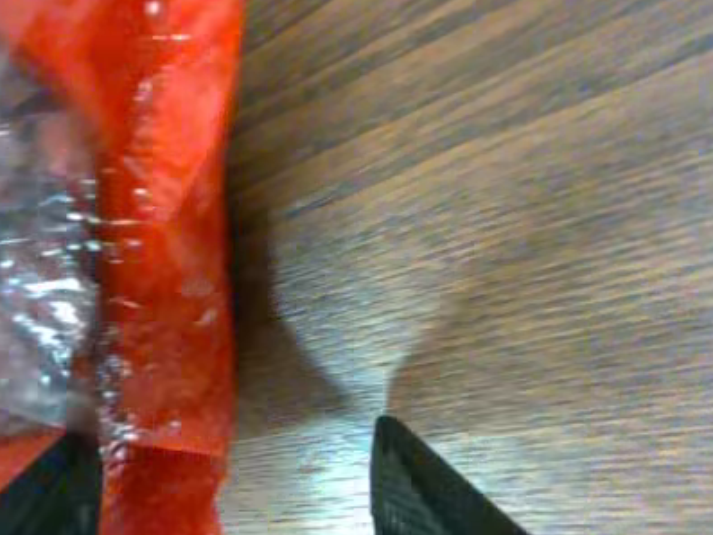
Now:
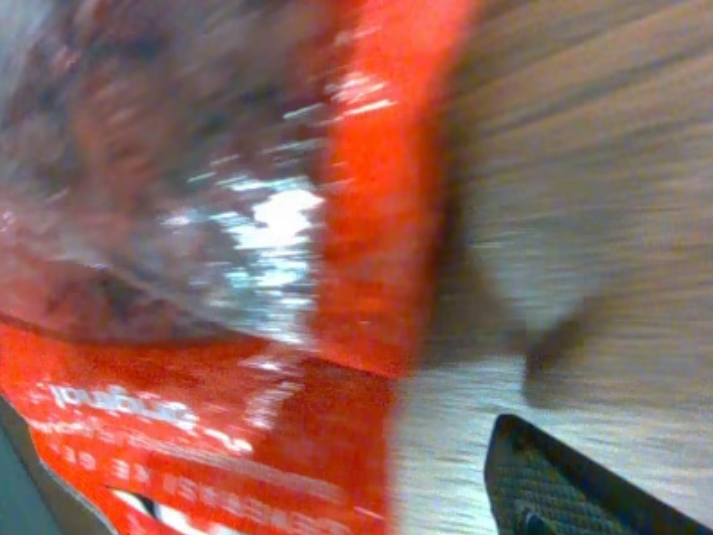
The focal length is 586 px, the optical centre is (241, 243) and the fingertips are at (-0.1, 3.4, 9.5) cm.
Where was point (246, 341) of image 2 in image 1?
[61, 432]
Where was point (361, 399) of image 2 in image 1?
[178, 480]
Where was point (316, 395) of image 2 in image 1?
[132, 483]
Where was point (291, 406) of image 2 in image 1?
[115, 492]
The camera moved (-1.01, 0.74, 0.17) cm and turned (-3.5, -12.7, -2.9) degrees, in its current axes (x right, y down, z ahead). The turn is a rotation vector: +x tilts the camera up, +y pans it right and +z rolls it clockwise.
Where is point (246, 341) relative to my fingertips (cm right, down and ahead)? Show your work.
In image 1: (61, 432)
Lens distortion: small
Without the rotation = (61, 432) rotated by (3.5, 12.7, 2.9) degrees = (190, 380)
Disparity in x = 190 - 246 = -56 px
Pixels from centre = 190 - 241 = -51 px
Depth = (focal length × move right - pixels from centre × move ahead) / disparity = (586 × (-1.01) - (-51) × 0.17) / (-56) = (-591.86 - (-8.67)) / (-56) = -583.19 / (-56) = 10.4 cm
Right of the camera = (x - centre x) × depth / focal length = (246 - 241) × 10.4 / 586 = 0.1 cm
Down from the camera = (y - centre y) × depth / focal length = (341 - 243) × 10.4 / 586 = 1.7 cm
Offset = (right, down, depth) - fingertips = (0.1, 1.7, 10.4) - (-0.1, 3.4, 9.5) = (0.2, -1.7, 0.9) cm
If I closed now, would that point be between the fingertips? no
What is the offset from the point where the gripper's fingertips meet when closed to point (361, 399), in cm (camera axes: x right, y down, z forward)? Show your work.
In image 1: (178, 480)
Lens distortion: small
Without the rotation = (178, 480) rotated by (3.5, 12.7, 2.9) degrees = (298, 439)
Disparity in x = 298 - 361 = -63 px
Pixels from centre = 298 - 241 = 57 px
Depth = (focal length × move right - pixels from centre × move ahead) / disparity = (586 × (-1.01) - 57 × 0.17) / (-63) = (-591.86 - 9.69) / (-63) = -601.55 / (-63) = 9.5 cm
Right of the camera = (x - centre x) × depth / focal length = (361 - 241) × 9.5 / 586 = 1.9 cm
Down from the camera = (y - centre y) × depth / focal length = (399 - 243) × 9.5 / 586 = 2.5 cm
Offset = (right, down, depth) - fingertips = (1.9, 2.5, 9.5) - (-0.1, 3.4, 9.5) = (2.0, -0.9, 0.0) cm
If I closed now, would that point be between the fingertips? maybe
